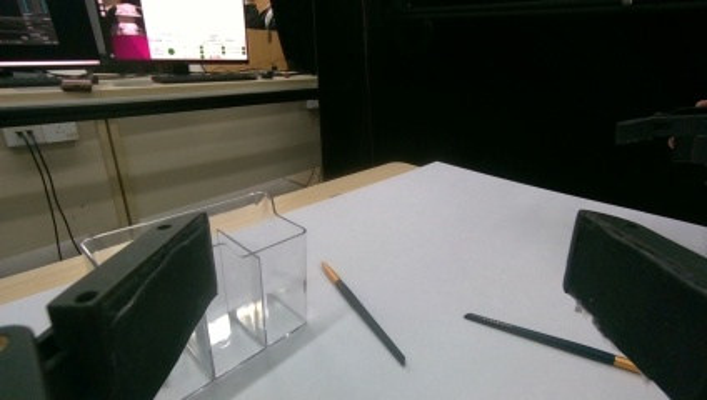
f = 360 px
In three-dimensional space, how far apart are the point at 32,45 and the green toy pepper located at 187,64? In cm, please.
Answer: Can't see any green toy pepper
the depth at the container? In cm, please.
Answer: 24
